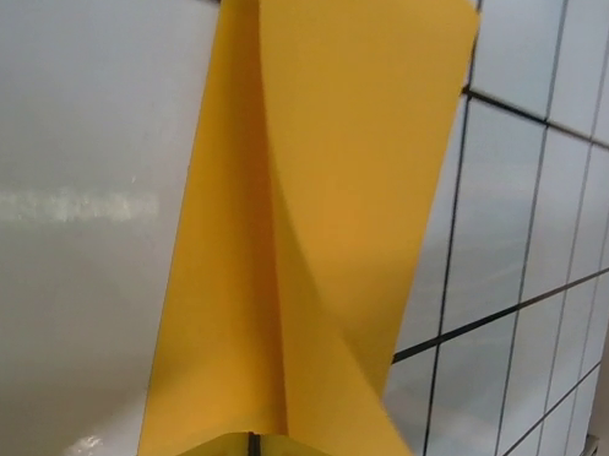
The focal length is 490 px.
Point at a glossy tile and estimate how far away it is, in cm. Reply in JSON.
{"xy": [559, 193], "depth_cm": 29.2}
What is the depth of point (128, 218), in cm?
9.5
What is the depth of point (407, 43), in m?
0.151
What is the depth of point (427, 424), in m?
0.213
